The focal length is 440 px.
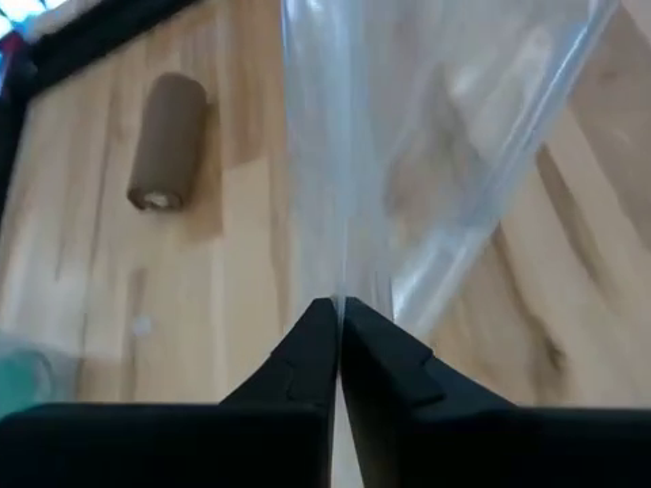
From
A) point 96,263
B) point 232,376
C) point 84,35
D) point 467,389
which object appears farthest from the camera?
point 84,35

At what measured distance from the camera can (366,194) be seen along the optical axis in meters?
0.268

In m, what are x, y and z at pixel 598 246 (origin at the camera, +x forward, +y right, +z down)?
(0.213, 0.126, 0.001)

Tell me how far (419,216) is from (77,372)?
261 millimetres

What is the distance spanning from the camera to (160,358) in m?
0.279

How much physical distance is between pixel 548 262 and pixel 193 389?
0.208m

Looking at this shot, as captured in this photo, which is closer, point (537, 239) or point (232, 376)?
point (537, 239)

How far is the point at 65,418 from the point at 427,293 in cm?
21.2

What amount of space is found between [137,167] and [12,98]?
0.322 meters

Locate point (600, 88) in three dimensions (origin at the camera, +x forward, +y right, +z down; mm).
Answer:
(243, 144, -82)

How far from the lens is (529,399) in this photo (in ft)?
0.648

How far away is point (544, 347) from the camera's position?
20.4 centimetres

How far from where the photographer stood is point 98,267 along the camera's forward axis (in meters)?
0.339

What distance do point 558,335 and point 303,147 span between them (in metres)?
0.190

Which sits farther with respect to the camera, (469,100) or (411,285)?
(469,100)

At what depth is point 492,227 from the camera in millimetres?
235

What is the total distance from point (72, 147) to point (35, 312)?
176mm

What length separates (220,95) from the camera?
0.364 m

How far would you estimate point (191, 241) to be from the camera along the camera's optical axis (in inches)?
12.24

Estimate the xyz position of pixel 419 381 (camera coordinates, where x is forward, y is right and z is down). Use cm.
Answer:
(6.5, 1.4, 2.0)

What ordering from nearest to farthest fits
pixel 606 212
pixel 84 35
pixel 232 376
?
pixel 606 212, pixel 232 376, pixel 84 35

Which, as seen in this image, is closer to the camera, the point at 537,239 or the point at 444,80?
the point at 537,239

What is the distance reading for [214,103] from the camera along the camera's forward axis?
36.3 centimetres
